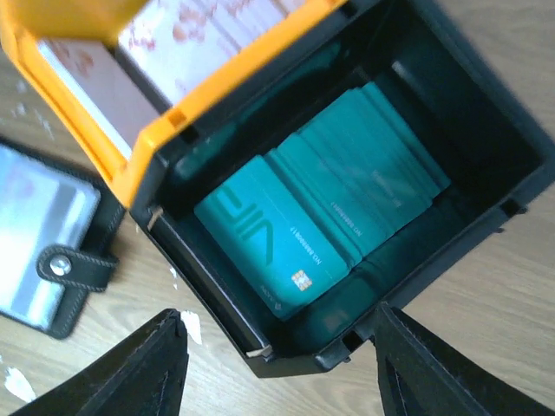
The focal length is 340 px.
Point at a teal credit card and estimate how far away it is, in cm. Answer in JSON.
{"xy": [270, 238], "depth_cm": 20.4}
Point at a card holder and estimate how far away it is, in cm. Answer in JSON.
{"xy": [83, 269], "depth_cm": 19.6}
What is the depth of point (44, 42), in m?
0.179
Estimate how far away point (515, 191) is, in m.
0.144
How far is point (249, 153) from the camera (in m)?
0.209
